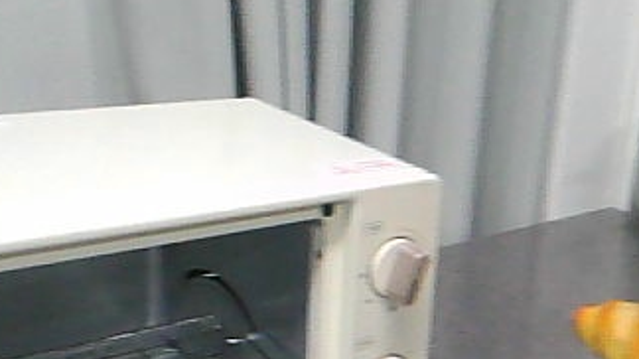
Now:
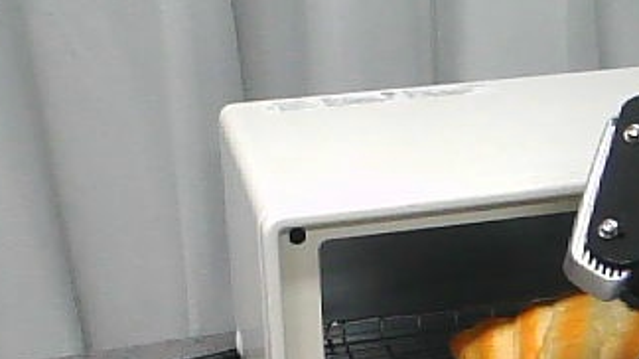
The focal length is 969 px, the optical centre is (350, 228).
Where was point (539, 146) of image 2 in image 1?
[56, 188]
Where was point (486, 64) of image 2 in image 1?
[7, 95]
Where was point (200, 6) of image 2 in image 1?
out of view
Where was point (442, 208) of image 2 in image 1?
out of view
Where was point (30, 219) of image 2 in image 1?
out of view
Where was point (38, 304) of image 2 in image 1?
out of view
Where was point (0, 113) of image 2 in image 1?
out of view
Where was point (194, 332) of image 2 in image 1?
out of view
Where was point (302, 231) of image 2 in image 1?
out of view
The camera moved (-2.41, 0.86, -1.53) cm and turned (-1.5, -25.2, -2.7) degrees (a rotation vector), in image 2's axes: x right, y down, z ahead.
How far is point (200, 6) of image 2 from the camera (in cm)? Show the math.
In image 1: out of view, so can't triangulate
Estimated depth: about 65.8 cm
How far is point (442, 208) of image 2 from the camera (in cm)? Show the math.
In image 1: out of view, so can't triangulate
Estimated depth: about 43.0 cm
